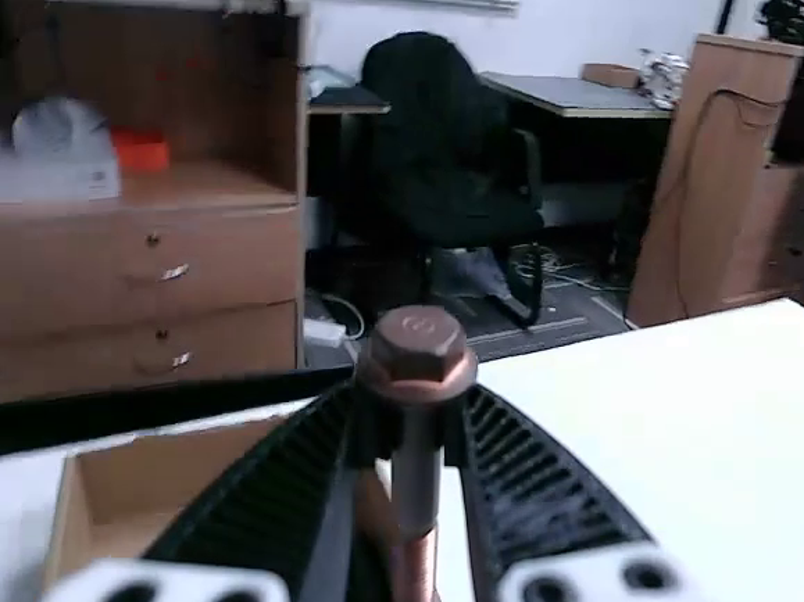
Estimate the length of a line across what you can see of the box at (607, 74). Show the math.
Real size: about 20.7 cm
Edge pixels: (582, 72), (637, 77)
Apparent size = sqrt((637 - 582)^2 + (77 - 72)^2) = 55 px
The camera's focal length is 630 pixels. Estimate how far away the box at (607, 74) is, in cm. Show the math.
Distance from the camera = focal length * real size / apparent size = 630 * 20.7 / 55 = 237.1 cm
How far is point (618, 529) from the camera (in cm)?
8.5
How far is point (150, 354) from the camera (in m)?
1.13
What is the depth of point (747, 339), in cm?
61.0
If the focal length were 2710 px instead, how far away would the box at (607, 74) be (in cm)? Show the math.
Distance from the camera = focal length * real size / apparent size = 2710 * 20.7 / 55 = 1019.9 cm
